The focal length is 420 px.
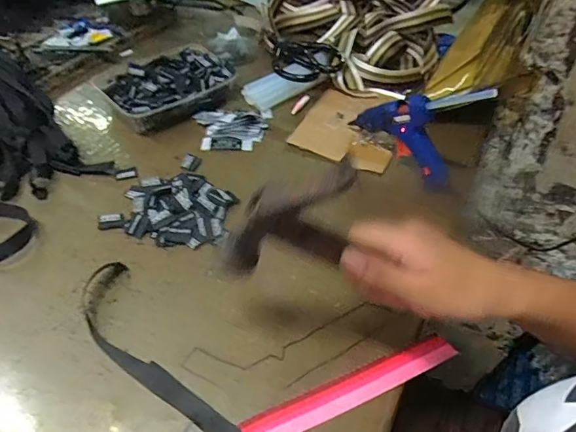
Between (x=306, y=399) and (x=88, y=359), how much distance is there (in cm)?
18.0

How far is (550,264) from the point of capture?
0.633 meters

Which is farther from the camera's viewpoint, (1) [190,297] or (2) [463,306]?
(1) [190,297]

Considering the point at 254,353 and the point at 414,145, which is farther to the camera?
the point at 414,145

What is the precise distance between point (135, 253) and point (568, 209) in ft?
1.781

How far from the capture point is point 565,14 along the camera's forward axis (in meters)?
0.433

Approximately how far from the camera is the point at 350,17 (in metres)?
0.709

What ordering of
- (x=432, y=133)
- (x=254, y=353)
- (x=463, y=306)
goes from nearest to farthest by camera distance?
1. (x=463, y=306)
2. (x=254, y=353)
3. (x=432, y=133)

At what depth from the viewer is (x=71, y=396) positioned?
0.329 m

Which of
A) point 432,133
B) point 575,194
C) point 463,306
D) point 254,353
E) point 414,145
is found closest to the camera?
point 463,306

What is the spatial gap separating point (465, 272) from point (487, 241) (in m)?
0.422

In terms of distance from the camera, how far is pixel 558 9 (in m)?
0.437

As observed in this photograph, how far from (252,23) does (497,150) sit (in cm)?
44.8

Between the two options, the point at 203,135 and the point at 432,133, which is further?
the point at 432,133

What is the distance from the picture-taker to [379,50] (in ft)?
2.218

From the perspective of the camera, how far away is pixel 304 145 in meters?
0.537

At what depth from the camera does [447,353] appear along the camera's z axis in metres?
0.370

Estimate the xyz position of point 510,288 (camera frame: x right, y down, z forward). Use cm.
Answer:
(14.9, 4.9, 28.4)

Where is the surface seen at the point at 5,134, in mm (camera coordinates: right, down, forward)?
(-327, -94, 490)

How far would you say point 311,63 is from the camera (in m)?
0.613

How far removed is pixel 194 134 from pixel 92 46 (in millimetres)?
255

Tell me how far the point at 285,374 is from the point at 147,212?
220 millimetres

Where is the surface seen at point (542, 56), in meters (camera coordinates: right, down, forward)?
(0.285, -0.178, 0.474)
